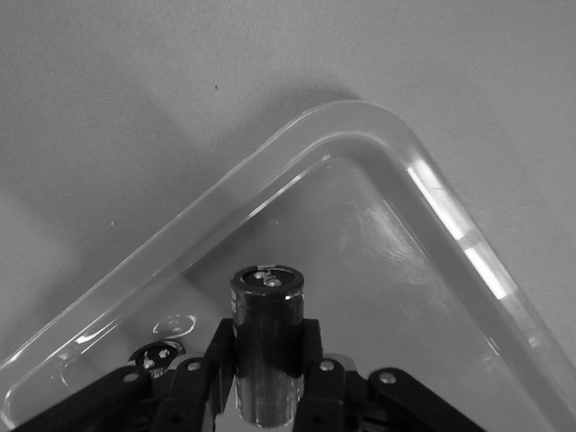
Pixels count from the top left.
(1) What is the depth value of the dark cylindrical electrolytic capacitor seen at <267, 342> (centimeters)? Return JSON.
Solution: {"value_cm": 13.3}
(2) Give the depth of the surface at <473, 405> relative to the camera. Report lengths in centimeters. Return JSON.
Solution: {"value_cm": 21.1}
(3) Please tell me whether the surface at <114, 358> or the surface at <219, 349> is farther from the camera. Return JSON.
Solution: {"value": "surface at <114, 358>"}
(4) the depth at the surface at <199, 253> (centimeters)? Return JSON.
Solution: {"value_cm": 18.1}
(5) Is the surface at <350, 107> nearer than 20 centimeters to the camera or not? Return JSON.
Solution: {"value": true}
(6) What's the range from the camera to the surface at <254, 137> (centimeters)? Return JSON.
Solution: {"value_cm": 17.0}
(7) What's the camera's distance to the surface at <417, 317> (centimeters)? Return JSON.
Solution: {"value_cm": 19.4}
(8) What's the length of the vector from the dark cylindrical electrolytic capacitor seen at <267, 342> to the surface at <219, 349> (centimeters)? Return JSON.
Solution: {"value_cm": 1.8}
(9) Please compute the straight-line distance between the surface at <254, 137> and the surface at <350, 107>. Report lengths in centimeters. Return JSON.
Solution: {"value_cm": 5.4}
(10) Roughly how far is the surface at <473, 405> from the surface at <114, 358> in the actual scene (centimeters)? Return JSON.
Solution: {"value_cm": 21.6}
